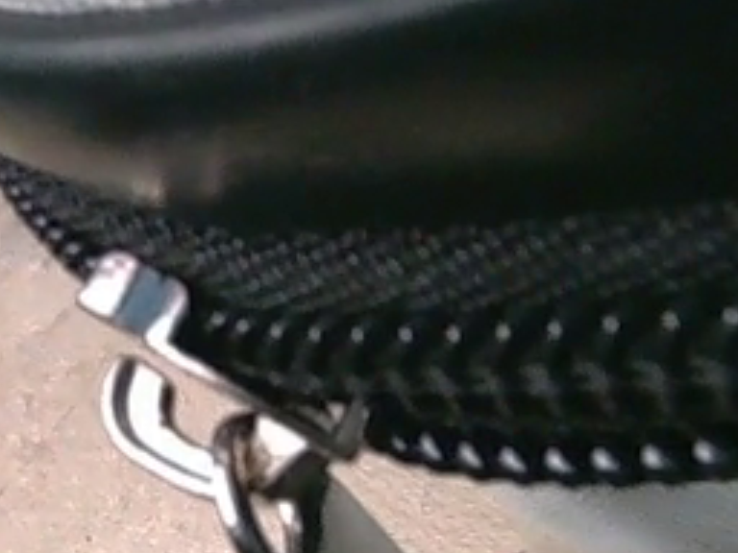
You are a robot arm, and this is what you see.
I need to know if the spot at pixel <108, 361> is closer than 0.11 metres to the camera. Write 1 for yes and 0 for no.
0
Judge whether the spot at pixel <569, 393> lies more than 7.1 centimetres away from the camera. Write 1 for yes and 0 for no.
0
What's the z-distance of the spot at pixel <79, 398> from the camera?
Approximately 20 centimetres.
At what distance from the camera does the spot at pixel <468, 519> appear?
The depth is 16 centimetres.
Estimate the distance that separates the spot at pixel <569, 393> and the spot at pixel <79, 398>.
Around 17 centimetres, point to point.
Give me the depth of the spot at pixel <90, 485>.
The spot at pixel <90, 485> sits about 19 centimetres away.
